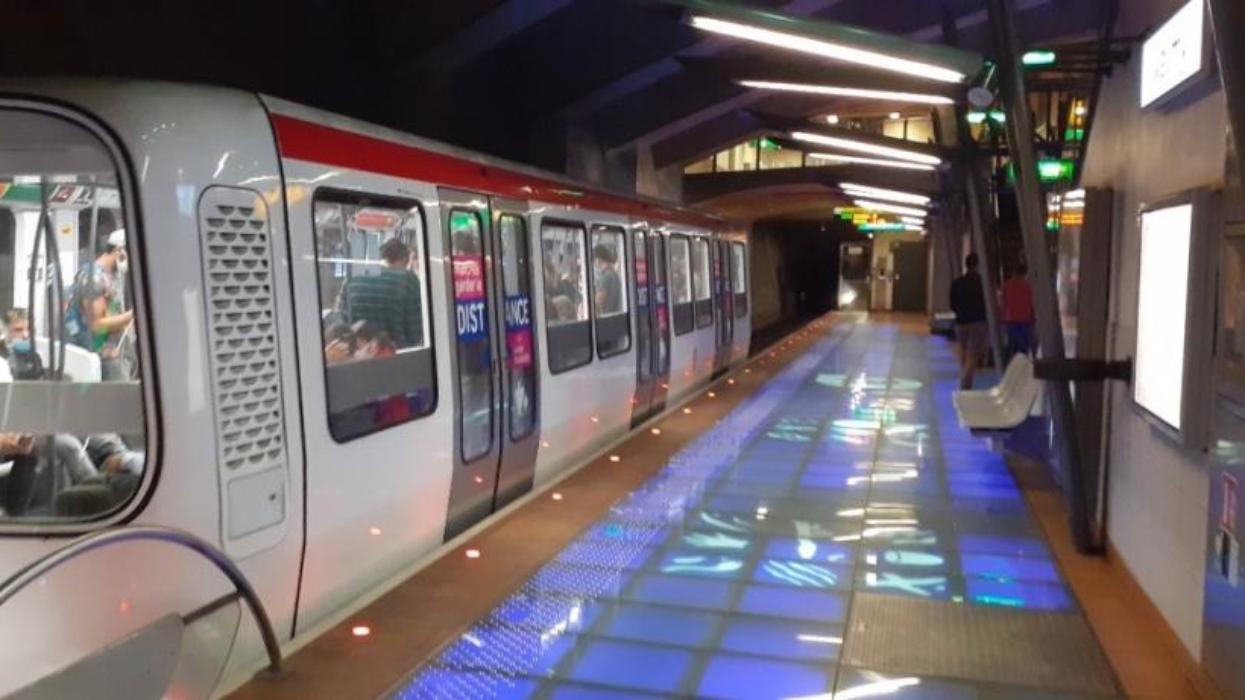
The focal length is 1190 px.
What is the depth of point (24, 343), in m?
4.348
